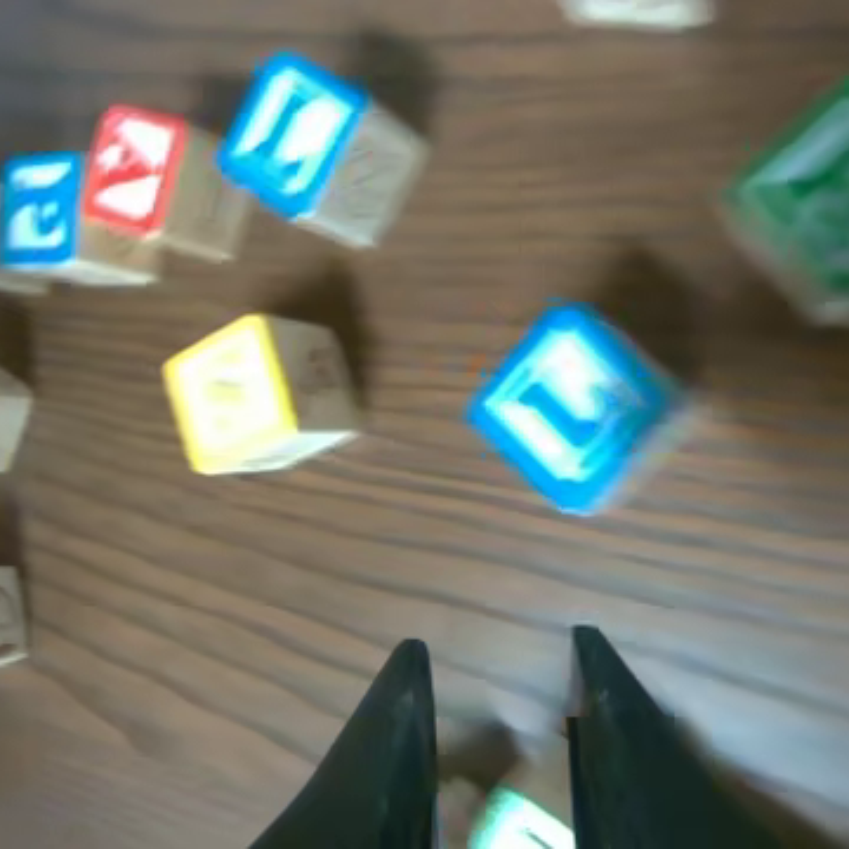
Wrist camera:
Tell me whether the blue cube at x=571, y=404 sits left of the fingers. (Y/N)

N

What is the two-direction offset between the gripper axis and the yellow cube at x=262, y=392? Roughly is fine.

left: 5 centimetres and up: 0 centimetres

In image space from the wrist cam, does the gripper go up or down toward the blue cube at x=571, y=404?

up

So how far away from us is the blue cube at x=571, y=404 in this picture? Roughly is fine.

14 centimetres

